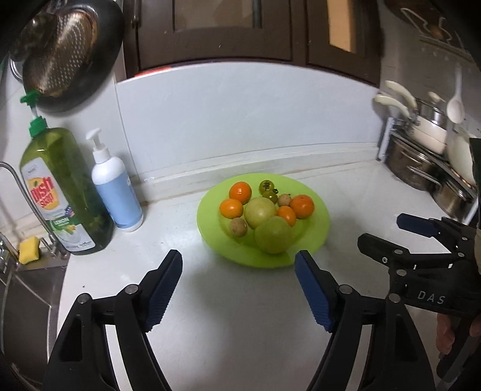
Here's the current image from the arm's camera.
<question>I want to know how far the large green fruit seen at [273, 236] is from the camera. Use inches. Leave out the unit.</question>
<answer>8.8</answer>
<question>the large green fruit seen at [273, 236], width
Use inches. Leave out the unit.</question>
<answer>1.9</answer>
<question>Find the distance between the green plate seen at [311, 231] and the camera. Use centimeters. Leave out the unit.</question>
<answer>27.0</answer>
